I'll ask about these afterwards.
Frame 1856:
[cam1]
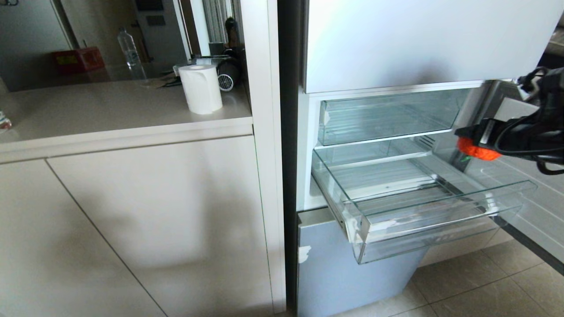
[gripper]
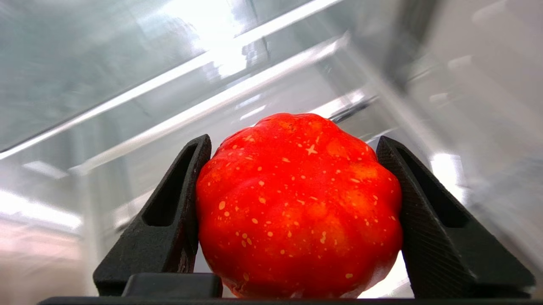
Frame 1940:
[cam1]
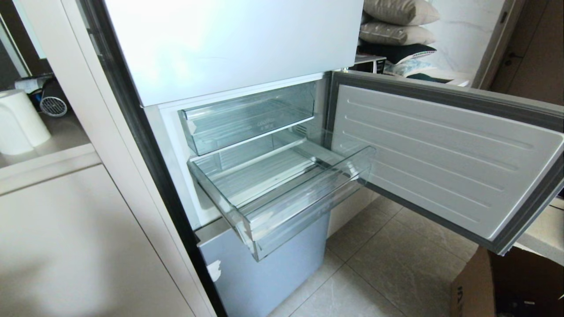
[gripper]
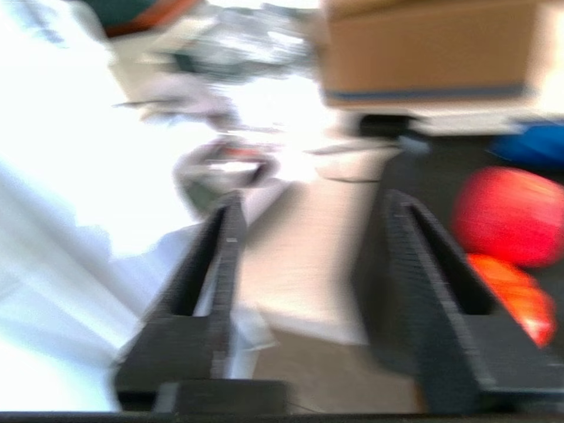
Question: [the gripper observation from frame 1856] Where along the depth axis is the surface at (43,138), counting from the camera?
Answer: about 288 mm

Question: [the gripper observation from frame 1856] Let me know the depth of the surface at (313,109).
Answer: about 454 mm

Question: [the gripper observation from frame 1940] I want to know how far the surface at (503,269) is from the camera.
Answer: about 308 mm

